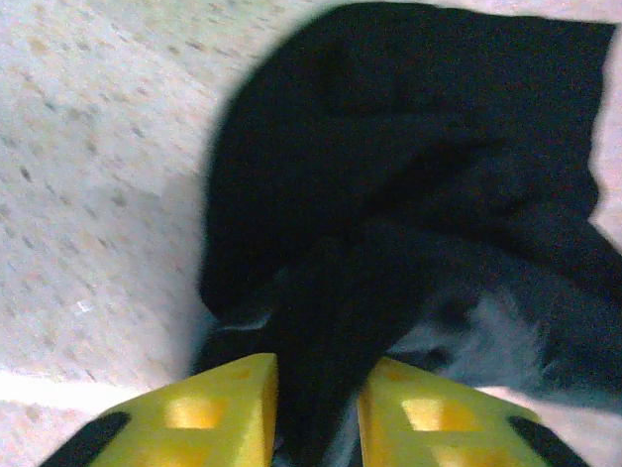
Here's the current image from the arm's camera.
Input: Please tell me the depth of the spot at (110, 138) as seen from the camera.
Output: 13.3 cm
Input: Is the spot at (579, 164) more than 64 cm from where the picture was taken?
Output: No
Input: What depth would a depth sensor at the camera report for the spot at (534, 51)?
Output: 25.1 cm
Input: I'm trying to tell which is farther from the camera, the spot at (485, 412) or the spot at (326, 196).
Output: The spot at (326, 196)
